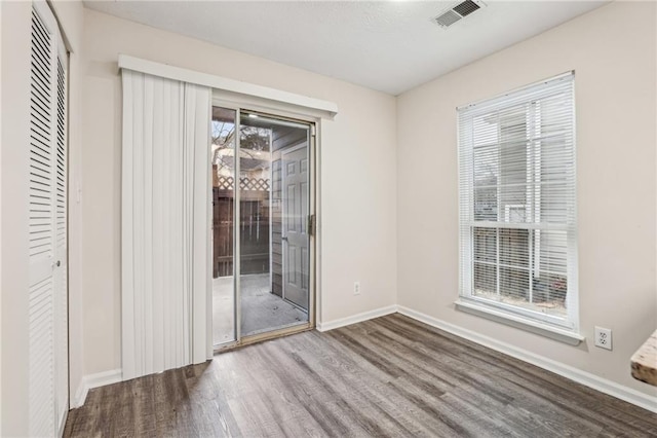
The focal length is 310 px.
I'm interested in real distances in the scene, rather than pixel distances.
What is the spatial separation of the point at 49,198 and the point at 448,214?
298 cm

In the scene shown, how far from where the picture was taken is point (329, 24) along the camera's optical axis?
7.41 ft

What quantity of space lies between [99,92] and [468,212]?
10.2ft

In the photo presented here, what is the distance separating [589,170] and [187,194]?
290cm

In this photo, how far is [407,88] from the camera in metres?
3.46

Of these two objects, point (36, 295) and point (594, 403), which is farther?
point (594, 403)

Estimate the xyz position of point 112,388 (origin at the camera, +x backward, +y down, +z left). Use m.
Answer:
(-2.08, 1.14, 1.46)

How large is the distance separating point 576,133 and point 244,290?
292cm

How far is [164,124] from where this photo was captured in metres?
2.28

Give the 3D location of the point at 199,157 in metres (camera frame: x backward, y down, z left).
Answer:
(-2.41, -0.48, 1.01)

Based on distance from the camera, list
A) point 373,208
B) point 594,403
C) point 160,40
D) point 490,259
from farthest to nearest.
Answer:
1. point 373,208
2. point 490,259
3. point 160,40
4. point 594,403

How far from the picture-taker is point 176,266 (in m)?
2.32

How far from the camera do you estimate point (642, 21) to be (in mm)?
1902

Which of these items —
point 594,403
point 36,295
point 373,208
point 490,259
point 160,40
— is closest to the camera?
point 36,295

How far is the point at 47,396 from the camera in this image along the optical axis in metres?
1.35

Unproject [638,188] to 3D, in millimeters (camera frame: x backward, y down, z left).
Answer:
(-1932, -190, -1940)

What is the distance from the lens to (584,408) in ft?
6.18

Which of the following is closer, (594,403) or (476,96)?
(594,403)

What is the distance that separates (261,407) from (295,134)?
239cm

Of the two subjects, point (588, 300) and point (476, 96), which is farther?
point (476, 96)

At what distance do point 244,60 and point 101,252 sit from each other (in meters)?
1.89

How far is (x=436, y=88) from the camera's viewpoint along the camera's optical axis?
317 cm

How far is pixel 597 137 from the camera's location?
209cm
